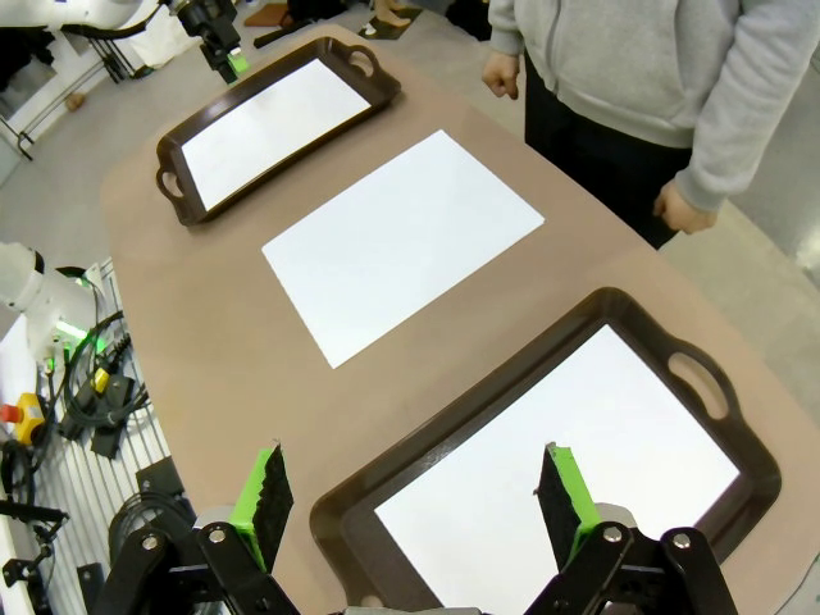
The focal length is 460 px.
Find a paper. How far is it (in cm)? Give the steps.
Location: (431, 217)
Edges: (297, 308), (492, 174)
Size in pixels = √((492 − 297)² + (308 − 174)²) = 237 px
True size ≈ 29.4 cm
Depth = focal length × true size ÷ size in pixels = 460 × 29.4 ÷ 237 = 57.1 cm
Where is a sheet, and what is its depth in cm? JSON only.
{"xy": [309, 101], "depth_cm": 70.1}
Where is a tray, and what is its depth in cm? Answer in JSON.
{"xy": [354, 64], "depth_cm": 72.5}
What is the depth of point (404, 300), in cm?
51.4
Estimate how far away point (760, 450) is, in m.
0.344
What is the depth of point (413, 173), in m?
0.590
